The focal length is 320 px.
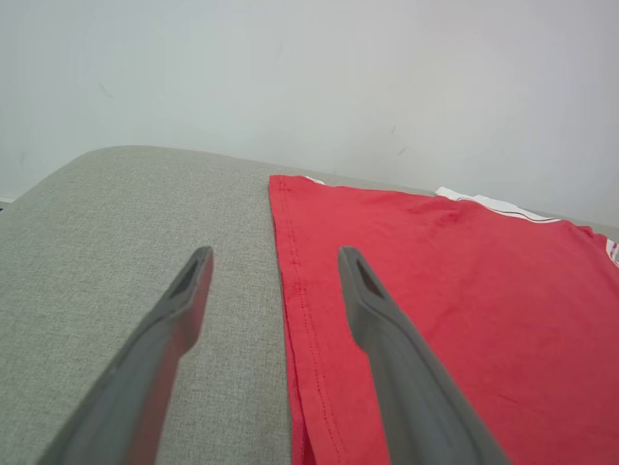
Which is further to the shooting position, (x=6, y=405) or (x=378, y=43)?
(x=378, y=43)

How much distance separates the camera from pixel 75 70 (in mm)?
490

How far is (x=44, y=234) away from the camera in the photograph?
237 mm

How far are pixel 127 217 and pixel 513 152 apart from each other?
67.4 cm

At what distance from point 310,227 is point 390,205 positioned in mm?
117

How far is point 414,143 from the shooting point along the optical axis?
611mm

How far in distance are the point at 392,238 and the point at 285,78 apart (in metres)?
0.362

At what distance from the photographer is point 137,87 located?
1.690 ft

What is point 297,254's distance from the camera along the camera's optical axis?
26.6cm

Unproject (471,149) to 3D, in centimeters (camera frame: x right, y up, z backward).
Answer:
(30.2, 15.6, -62.5)

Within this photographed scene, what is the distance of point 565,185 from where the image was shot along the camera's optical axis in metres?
0.680

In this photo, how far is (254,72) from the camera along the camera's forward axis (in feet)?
1.700

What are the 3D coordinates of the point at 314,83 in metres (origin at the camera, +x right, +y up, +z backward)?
(0.008, 0.255, -0.537)

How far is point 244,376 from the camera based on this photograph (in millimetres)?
183

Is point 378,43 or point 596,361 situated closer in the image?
point 596,361

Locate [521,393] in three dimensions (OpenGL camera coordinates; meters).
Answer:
(0.136, -0.104, -0.218)

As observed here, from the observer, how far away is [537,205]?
2.306ft

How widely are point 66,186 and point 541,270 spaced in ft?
1.607

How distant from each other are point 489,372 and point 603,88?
2.066 ft

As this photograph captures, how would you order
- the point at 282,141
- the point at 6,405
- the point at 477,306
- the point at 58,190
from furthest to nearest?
the point at 282,141 > the point at 58,190 > the point at 477,306 > the point at 6,405

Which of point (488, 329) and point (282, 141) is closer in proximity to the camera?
point (488, 329)

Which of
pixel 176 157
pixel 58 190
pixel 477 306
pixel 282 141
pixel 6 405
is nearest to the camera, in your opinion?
pixel 6 405

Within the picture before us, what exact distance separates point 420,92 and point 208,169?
0.400 m
